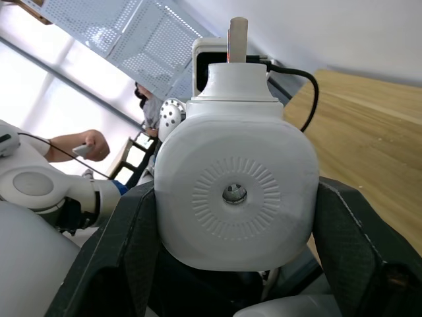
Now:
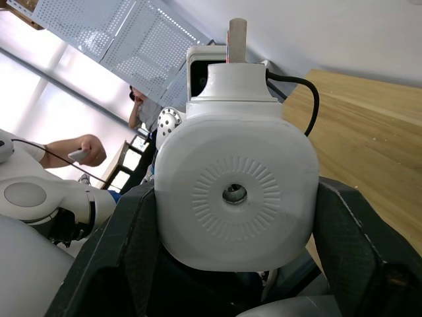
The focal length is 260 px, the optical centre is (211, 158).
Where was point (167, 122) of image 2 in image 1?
[170, 113]
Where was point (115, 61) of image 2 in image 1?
[121, 58]
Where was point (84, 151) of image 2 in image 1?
[88, 146]
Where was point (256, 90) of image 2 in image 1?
moved
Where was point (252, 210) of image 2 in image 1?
moved
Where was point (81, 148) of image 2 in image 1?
[85, 143]
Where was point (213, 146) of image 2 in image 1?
moved
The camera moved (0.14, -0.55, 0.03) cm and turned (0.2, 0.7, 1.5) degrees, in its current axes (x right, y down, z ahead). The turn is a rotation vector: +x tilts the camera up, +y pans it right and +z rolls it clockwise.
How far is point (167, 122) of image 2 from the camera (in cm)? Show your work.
In image 1: (170, 113)
Lens distortion: small
Corrected for the turn = (170, 113) rotated by (-0.2, -0.7, -1.5) degrees = (166, 115)
Parallax in y = 115 - 122 = -7 px, too small to triangulate
Depth ~ 30.4 cm
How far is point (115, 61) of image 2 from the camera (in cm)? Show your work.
In image 1: (121, 58)
Lens distortion: small
Corrected for the turn = (121, 58) rotated by (-0.2, -0.7, -1.5) degrees = (115, 61)
Parallax in x = 115 - 115 = 0 px, too small to triangulate
Depth ~ 139.6 cm
